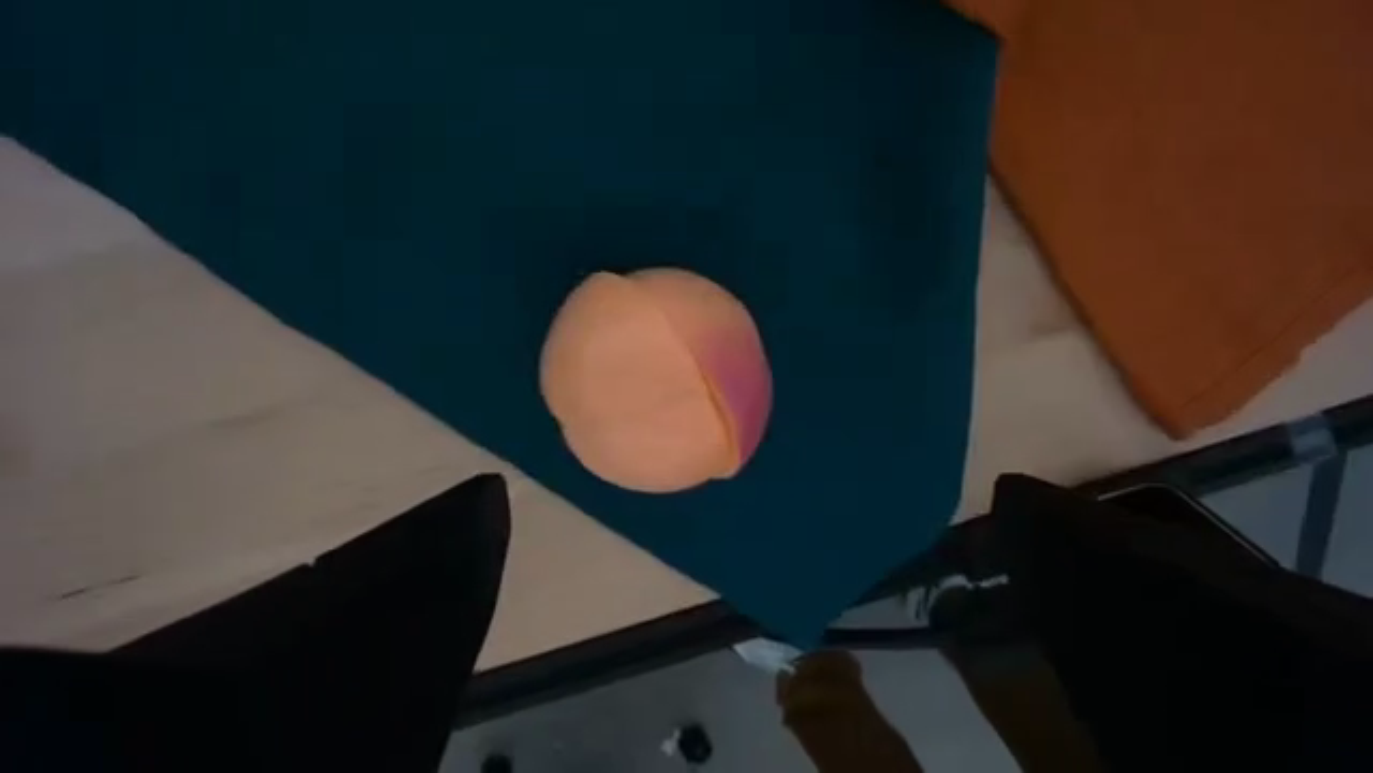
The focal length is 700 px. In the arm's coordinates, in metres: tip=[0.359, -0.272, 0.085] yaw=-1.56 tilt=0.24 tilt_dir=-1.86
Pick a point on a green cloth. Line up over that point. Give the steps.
Green cloth: pixel (432, 215)
Where the gripper would land: (694, 407)
Offset right in the picture ~ -0.053 m
Offset up in the picture ~ 0.035 m
Picture right, in the arm's axes = (cos(yaw), sin(yaw)) = (cos(-1.56), sin(-1.56)) = (0.011, -1.000)
Picture up, in the arm's axes = (-sin(yaw), cos(yaw)) = (1.000, 0.011)
Move = offset right * picture right + offset up * picture up = -0.053 * (0.011, -1.000) + 0.035 * (1.000, 0.011) = (0.034, 0.053) m
Target = tip + move = (0.359, -0.272) + (0.034, 0.053) = (0.393, -0.219) m
Distance to move = sqrt(0.034**2 + 0.053**2) = 0.063 m
Lined up before the move (within 0.02 m)? 0.063 >= 0.02, so no
